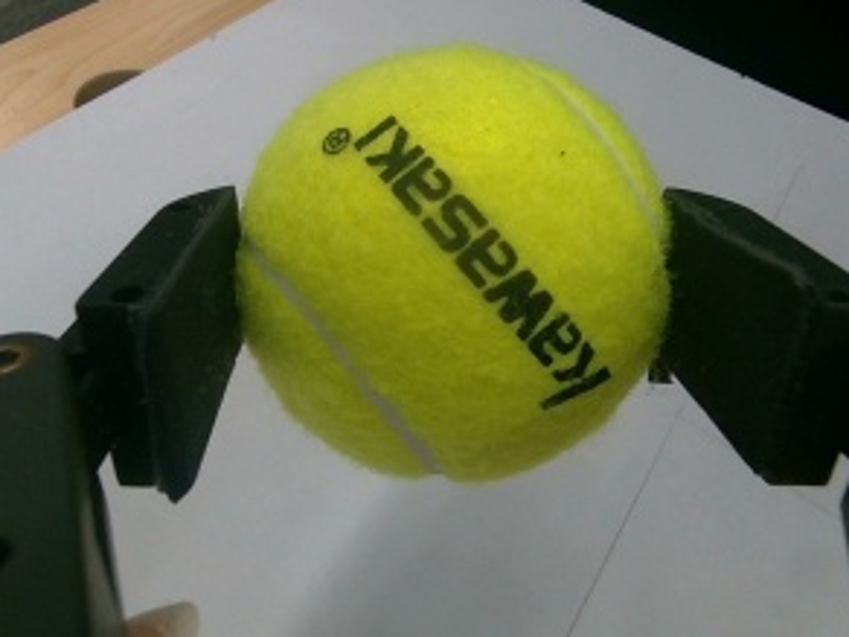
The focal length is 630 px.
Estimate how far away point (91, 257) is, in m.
0.25
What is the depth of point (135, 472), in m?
0.08
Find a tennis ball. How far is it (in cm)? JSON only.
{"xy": [452, 280], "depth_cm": 8.8}
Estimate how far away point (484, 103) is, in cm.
9.1
